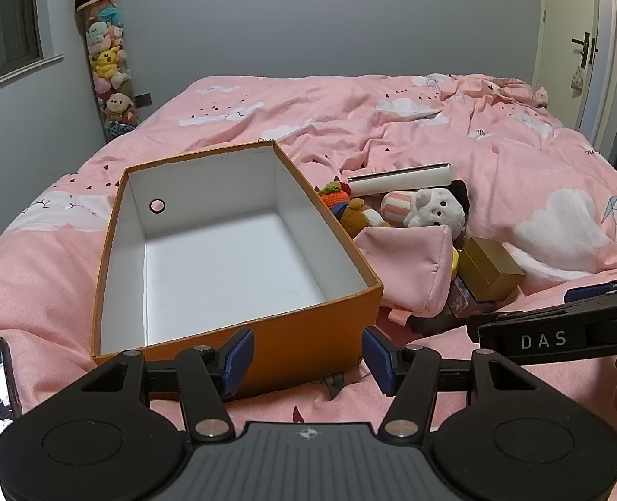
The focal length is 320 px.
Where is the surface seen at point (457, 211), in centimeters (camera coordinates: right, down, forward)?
(18.8, -5.0, 37.3)

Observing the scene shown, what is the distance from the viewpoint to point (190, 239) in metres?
0.437

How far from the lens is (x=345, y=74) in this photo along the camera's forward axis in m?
1.910

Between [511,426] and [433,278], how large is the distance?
0.787ft

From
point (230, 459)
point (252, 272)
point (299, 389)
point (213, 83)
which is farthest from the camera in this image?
point (213, 83)

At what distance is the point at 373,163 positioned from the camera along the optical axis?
611 mm

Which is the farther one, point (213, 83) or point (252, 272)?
point (213, 83)

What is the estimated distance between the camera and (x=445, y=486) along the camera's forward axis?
0.134ft

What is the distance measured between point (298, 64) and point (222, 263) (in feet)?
6.216

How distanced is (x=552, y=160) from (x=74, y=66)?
2285 millimetres

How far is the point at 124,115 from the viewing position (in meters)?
1.750

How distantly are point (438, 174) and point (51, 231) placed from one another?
496 mm

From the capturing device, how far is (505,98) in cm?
101.7

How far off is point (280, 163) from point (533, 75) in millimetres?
2714

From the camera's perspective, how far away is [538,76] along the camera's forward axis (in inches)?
70.52

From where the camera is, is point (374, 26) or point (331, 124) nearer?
point (331, 124)

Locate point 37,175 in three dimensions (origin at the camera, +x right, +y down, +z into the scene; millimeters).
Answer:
(-1409, -397, 1196)

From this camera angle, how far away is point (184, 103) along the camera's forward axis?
3.087 feet

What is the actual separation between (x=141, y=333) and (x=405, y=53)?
7.413 ft

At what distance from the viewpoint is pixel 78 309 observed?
239 mm

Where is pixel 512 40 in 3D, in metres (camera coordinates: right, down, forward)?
(1.564, -1.614, 1.687)

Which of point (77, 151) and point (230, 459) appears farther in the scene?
point (77, 151)

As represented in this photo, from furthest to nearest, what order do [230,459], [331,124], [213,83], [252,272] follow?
[213,83] → [331,124] → [252,272] → [230,459]
